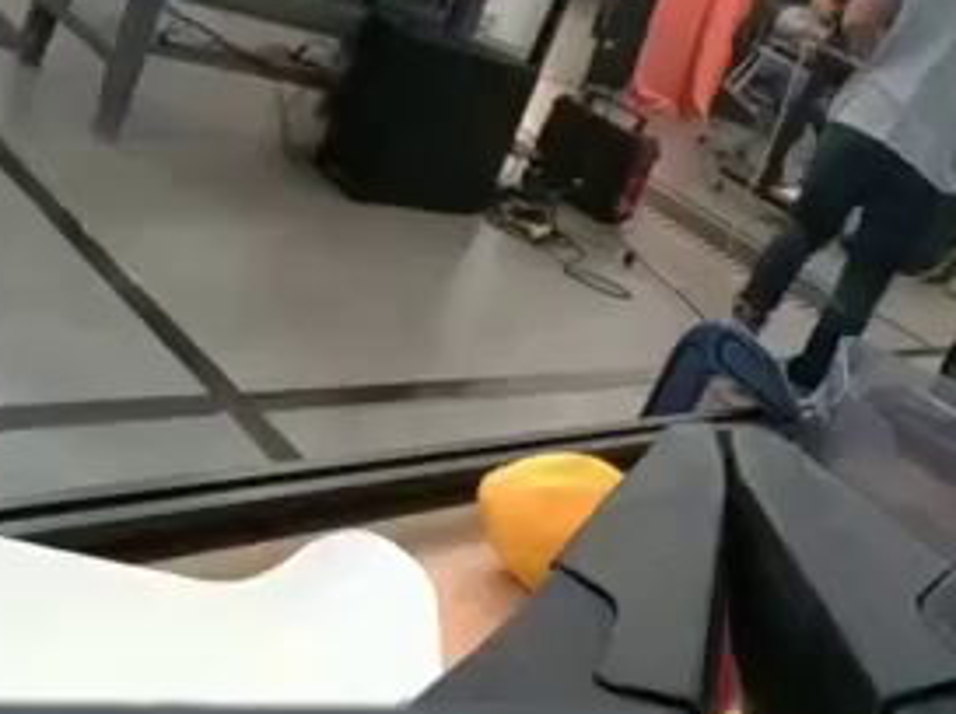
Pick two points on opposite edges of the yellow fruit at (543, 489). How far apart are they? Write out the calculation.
Real size ≈ 4.8 cm
Edge pixels: (496, 551), (573, 451)
Size in pixels = sqrt((573 - 496)^2 + (551 - 451)^2) = 126 px
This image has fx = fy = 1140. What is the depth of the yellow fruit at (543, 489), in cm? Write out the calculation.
Distance from the camera = focal length * real size / size in pixels = 1140 * 4.8 / 126 = 43.4 cm
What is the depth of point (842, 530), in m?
0.079
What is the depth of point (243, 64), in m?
3.791
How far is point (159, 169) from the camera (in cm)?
322.8
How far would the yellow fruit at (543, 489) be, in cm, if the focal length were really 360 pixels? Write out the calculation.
Distance from the camera = focal length * real size / size in pixels = 360 * 4.8 / 126 = 13.7 cm
